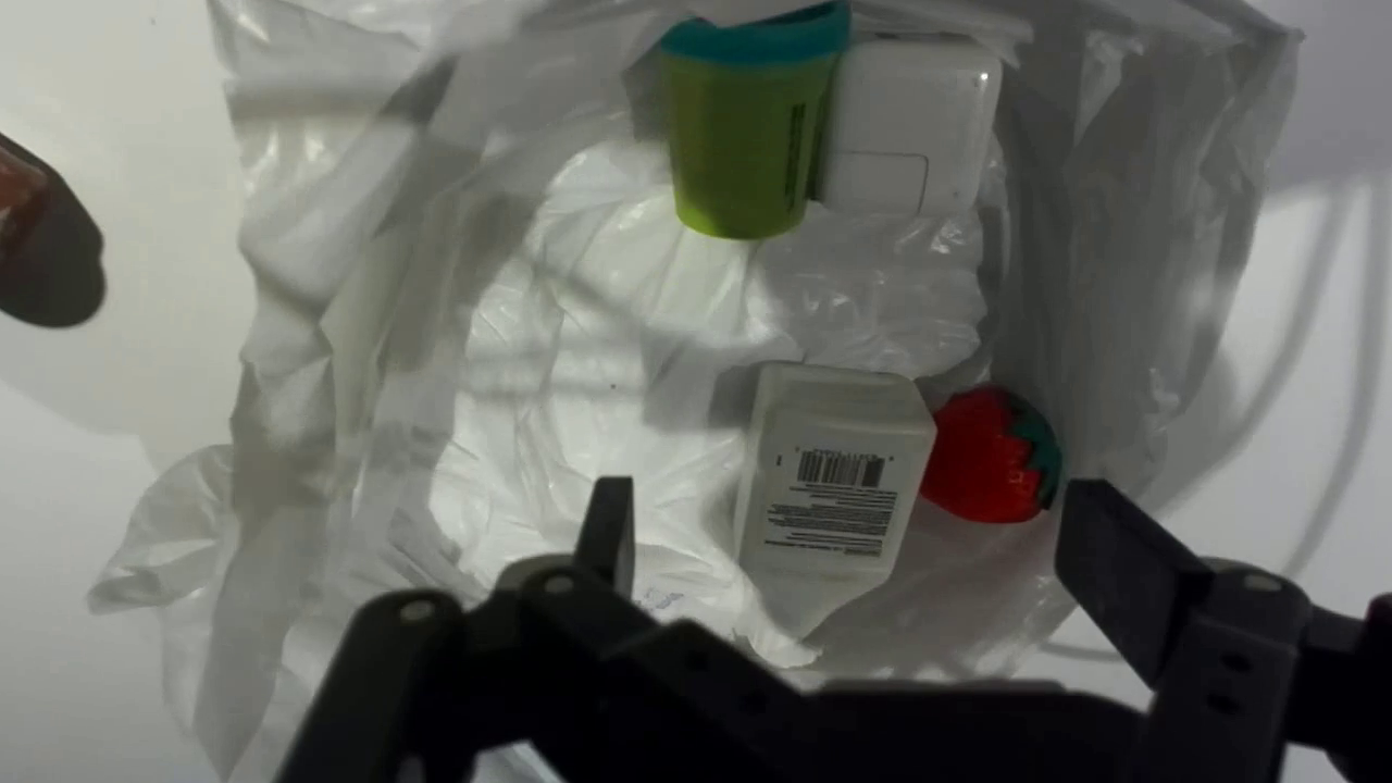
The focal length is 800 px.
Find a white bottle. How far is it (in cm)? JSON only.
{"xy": [843, 431], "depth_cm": 24.7}
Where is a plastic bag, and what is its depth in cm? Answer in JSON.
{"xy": [398, 94], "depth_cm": 14.3}
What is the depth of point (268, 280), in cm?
14.3
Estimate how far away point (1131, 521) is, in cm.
13.6
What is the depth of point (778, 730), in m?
0.080
